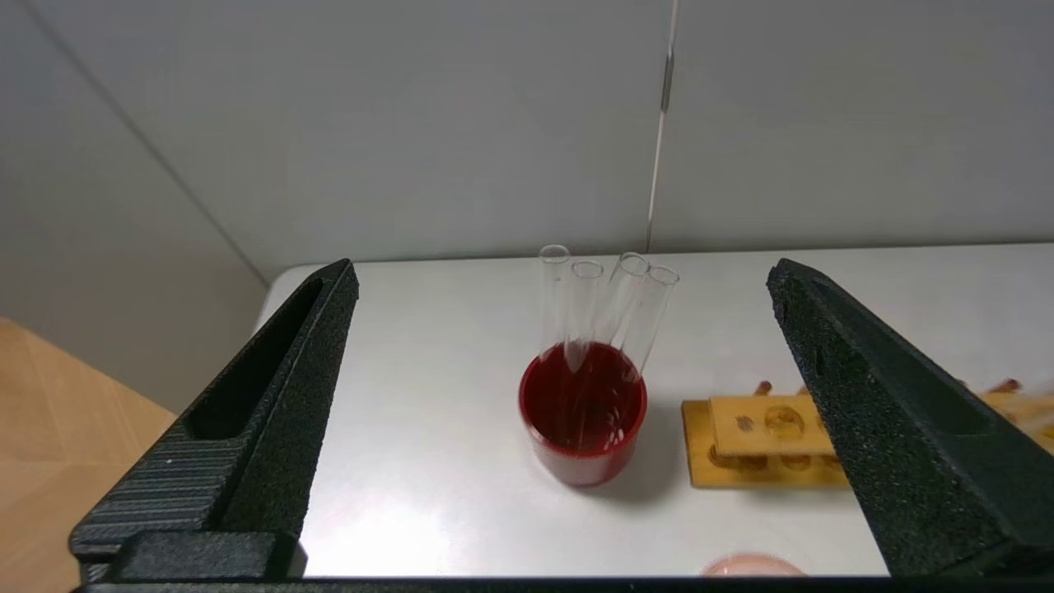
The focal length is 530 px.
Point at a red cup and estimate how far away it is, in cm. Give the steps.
Position in the image: (583, 406)
Opposite edges: (581, 365), (586, 485)
Span in the image = √((586 − 581)² + (485 − 365)²) = 120 px
Real span ≈ 8.6 cm
Distance from the camera = focal length × real span ÷ span in the image = 530 × 8.6 ÷ 120 = 38.0 cm
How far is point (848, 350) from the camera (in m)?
0.092
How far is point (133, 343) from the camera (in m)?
0.723
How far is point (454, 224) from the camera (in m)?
0.506
